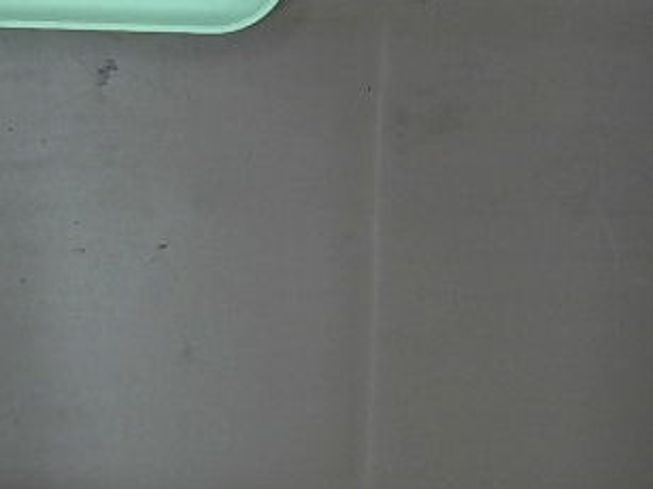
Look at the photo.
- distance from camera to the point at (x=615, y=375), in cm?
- Roughly 46.5cm
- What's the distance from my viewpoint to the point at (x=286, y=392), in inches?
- Roughly 18.3in
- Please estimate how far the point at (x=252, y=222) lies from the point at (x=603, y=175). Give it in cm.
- Roughly 15.9cm
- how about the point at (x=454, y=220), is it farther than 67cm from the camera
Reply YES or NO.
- NO
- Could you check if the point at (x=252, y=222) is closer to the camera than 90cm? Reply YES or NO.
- YES
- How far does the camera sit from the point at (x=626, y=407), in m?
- Roughly 0.469m
